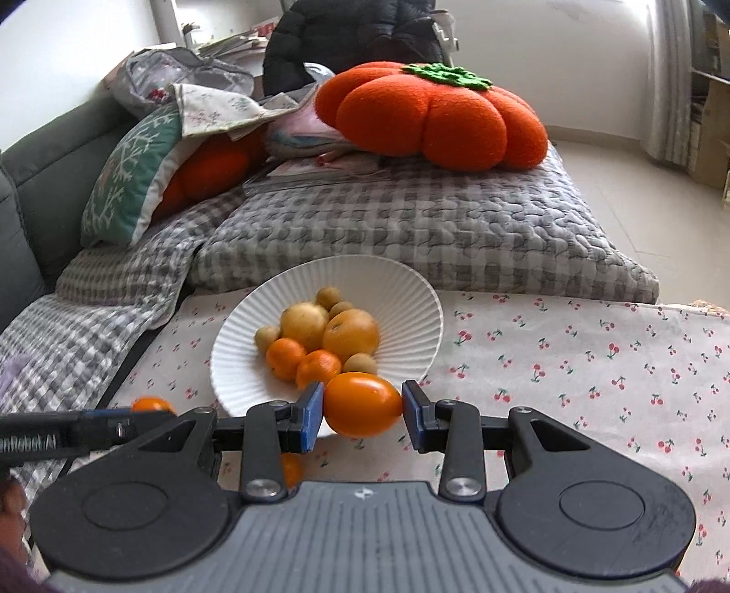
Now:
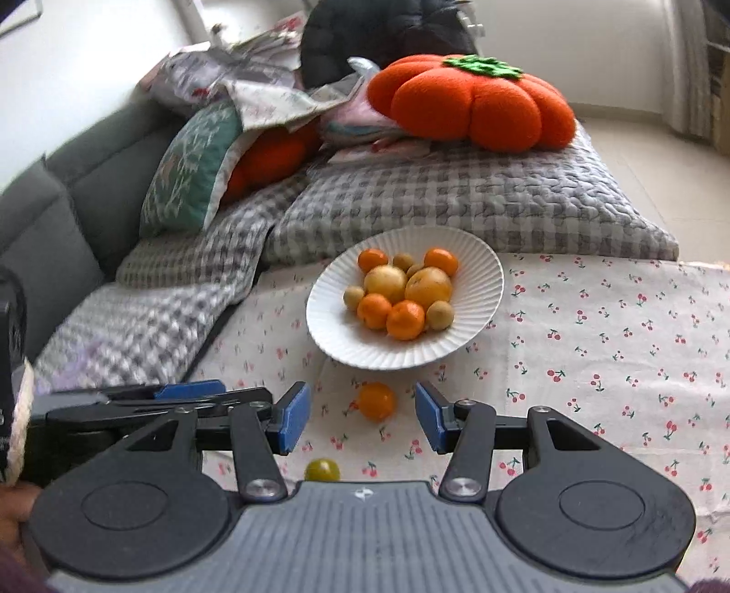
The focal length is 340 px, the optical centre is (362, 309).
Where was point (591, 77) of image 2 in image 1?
[566, 100]
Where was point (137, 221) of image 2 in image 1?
[78, 229]
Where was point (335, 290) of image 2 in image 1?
[248, 327]
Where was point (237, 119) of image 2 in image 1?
[179, 125]
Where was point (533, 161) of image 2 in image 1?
[494, 182]
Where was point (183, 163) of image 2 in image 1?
[119, 171]
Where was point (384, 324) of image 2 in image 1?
[294, 376]
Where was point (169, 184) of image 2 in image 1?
[104, 193]
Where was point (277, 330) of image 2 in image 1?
[190, 365]
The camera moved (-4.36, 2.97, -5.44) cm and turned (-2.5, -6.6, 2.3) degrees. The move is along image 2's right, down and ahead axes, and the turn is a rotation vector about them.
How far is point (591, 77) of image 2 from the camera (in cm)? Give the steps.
Same point in image 1: (566, 100)
Lens distortion: too large to triangulate
Depth by eye ≈ 139.4 cm
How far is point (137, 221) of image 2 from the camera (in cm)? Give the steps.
Same point in image 1: (78, 229)
Lens distortion: too large to triangulate
Depth by eye ≈ 73.6 cm
